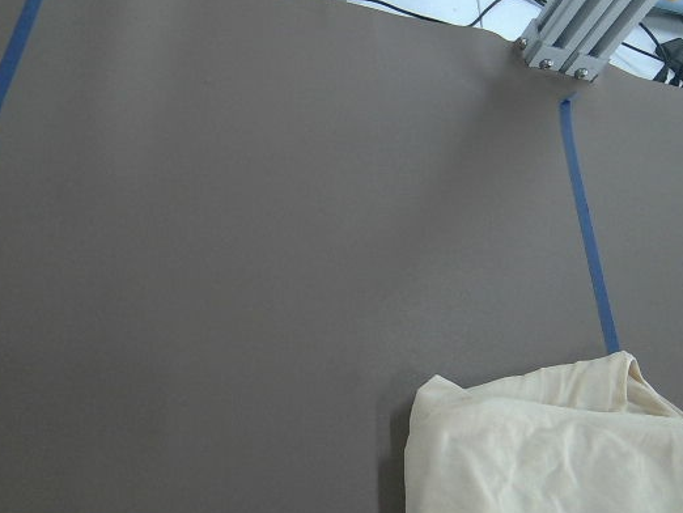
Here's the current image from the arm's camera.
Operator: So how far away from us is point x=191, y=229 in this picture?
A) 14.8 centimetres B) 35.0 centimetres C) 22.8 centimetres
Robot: B
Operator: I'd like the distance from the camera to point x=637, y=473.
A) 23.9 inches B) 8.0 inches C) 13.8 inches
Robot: C
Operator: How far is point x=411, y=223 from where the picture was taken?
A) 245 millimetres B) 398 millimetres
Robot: B
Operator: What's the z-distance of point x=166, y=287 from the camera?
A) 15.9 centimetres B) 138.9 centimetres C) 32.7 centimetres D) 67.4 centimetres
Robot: C
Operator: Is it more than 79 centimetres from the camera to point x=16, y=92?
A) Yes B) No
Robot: B
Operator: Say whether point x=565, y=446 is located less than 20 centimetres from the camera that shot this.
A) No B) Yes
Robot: A
